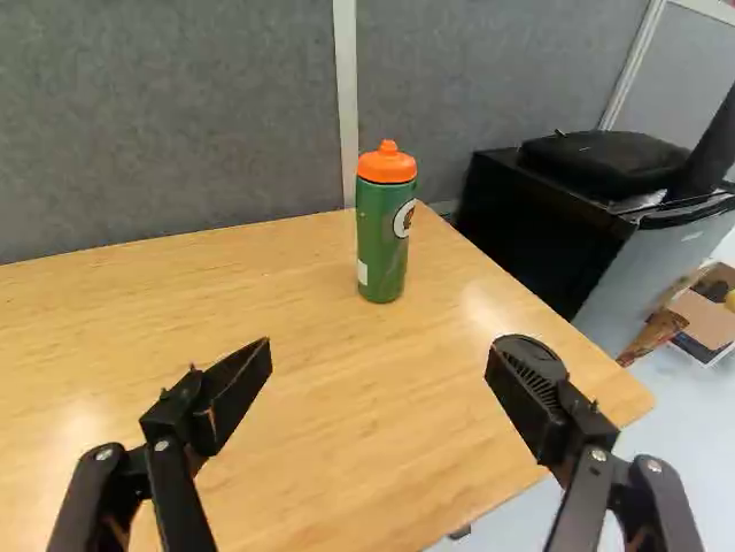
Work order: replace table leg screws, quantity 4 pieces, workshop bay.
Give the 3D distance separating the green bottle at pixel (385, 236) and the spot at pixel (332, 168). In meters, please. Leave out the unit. 0.383
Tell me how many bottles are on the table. There is one bottle on the table.
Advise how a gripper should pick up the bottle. grip its body from the sides
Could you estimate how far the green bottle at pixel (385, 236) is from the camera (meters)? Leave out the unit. 0.344
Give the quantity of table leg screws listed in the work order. The work order lists 4 pieces.
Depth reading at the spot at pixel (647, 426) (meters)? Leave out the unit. 0.941
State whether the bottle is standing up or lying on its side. standing up
